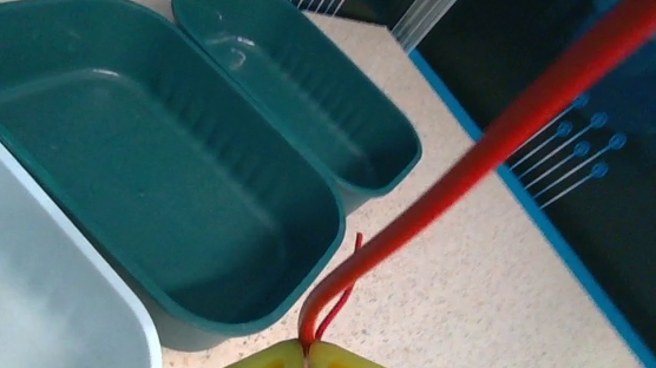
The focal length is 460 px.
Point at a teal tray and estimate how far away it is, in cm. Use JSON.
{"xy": [159, 157], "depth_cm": 34.6}
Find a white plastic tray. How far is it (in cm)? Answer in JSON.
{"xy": [41, 349], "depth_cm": 23.2}
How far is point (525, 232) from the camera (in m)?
0.60
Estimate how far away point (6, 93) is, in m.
0.30
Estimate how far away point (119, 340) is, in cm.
21.6
